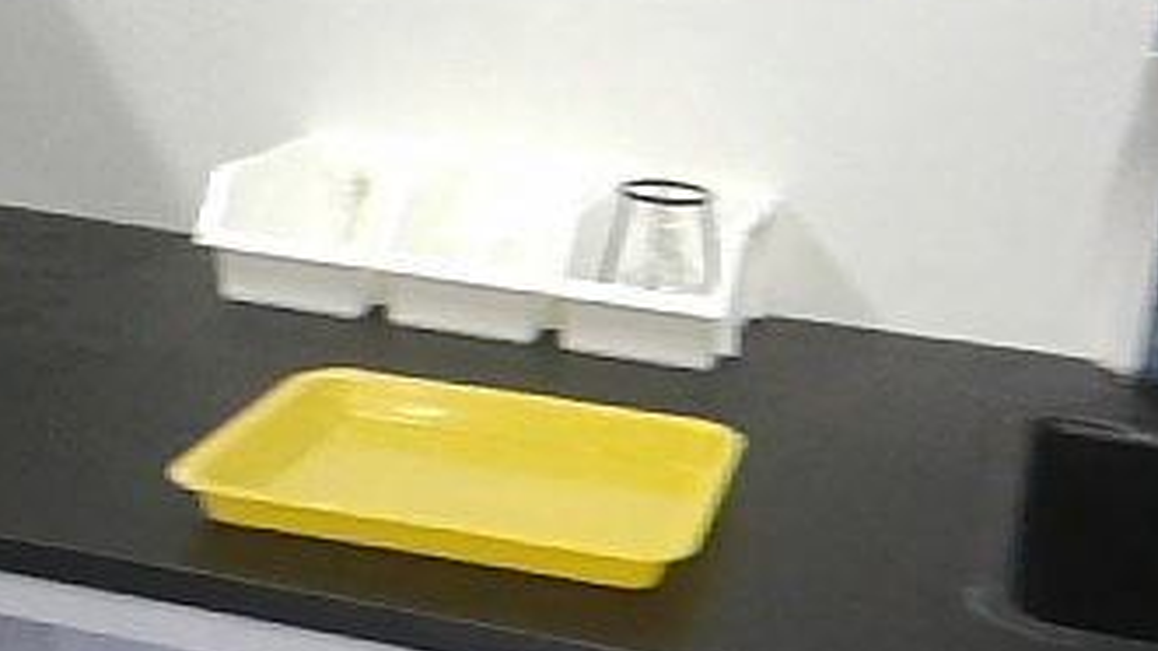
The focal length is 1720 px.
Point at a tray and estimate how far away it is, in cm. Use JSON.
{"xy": [530, 481], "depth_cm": 117.3}
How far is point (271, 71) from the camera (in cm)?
166.4
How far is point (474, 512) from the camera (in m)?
1.116
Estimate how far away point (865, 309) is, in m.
1.595
